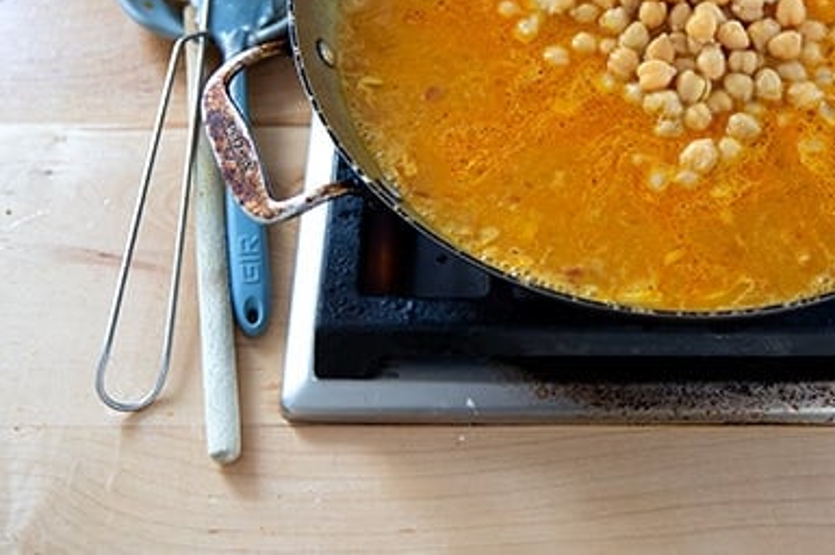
From where the picture was taken, the utensil handle at (213, 282) is about 98 cm away.
Straight-line distance, the light blue handle at (246, 250) to the pile of chickpea at (690, 27): 21 cm.
From the lens, the curry broth in pan is about 103 cm away.
Along its longest axis, the utensil handle at (213, 282) measures 18 cm.
The pile of chickpea is at a depth of 103 cm.
The camera sees the light blue handle at (246, 250) at a depth of 99 cm.
